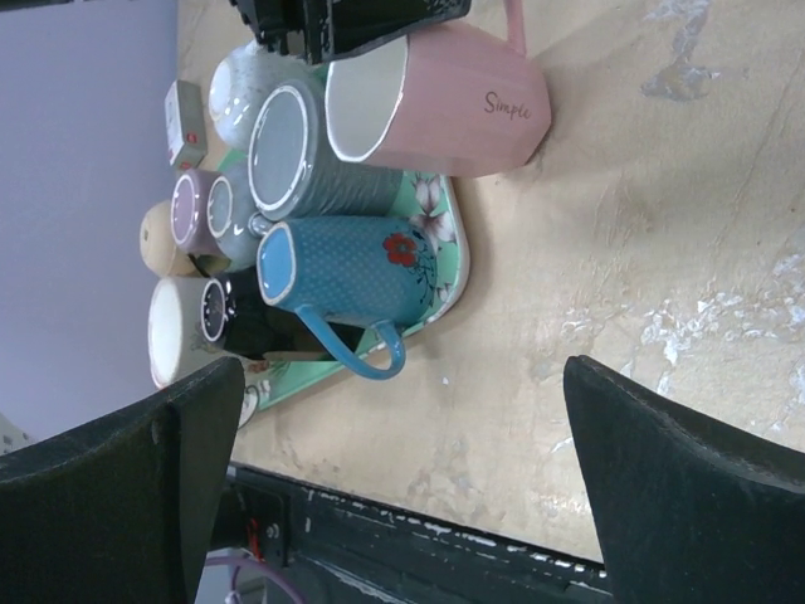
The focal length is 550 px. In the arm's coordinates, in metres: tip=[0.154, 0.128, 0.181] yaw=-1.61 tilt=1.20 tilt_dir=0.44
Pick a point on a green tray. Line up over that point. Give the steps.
Green tray: pixel (427, 204)
Where the gripper would land: (687, 358)
Offset right in the picture: about -0.175 m
Offset up in the picture: about 0.111 m
Picture right, in the arm's axes = (cos(yaw), sin(yaw)) = (cos(-1.61), sin(-1.61)) = (-0.039, -0.999)
Picture up, in the arm's axes = (-sin(yaw), cos(yaw)) = (0.999, -0.039)
Move = offset right * picture right + offset up * picture up = -0.175 * (-0.039, -0.999) + 0.111 * (0.999, -0.039) = (0.118, 0.170) m
New position = tip + move = (0.154, 0.128) + (0.118, 0.170) = (0.272, 0.298) m
Length of the move = sqrt(0.118^2 + 0.170^2) = 0.207 m
Lined up before moving (within 0.02 m)? 0.207 >= 0.02, so no
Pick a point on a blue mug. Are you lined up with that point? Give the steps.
Blue mug: pixel (345, 264)
Where the gripper would land: (687, 358)
Offset right in the picture: about -0.172 m
Offset up in the picture: about 0.059 m
Picture right, in the arm's axes = (cos(yaw), sin(yaw)) = (cos(-1.61), sin(-1.61)) = (-0.039, -0.999)
Picture up, in the arm's axes = (-sin(yaw), cos(yaw)) = (0.999, -0.039)
Move = offset right * picture right + offset up * picture up = -0.172 * (-0.039, -0.999) + 0.059 * (0.999, -0.039) = (0.066, 0.170) m
New position = tip + move = (0.154, 0.128) + (0.066, 0.170) = (0.220, 0.298) m
Length of the move = sqrt(0.066^2 + 0.170^2) = 0.182 m
Lined up (within 0.02 m)? 0.182 >= 0.02, so no
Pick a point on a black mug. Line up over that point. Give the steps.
Black mug: pixel (259, 332)
Where the gripper would land: (687, 358)
Offset right in the picture: about -0.261 m
Offset up in the picture: about 0.019 m
Picture right, in the arm's axes = (cos(yaw), sin(yaw)) = (cos(-1.61), sin(-1.61)) = (-0.039, -0.999)
Picture up, in the arm's axes = (-sin(yaw), cos(yaw)) = (0.999, -0.039)
Move = offset right * picture right + offset up * picture up = -0.261 * (-0.039, -0.999) + 0.019 * (0.999, -0.039) = (0.029, 0.260) m
New position = tip + move = (0.154, 0.128) + (0.029, 0.260) = (0.183, 0.388) m
Length of the move = sqrt(0.029^2 + 0.260^2) = 0.262 m
Lined up before moving (within 0.02 m)? 0.262 >= 0.02, so no
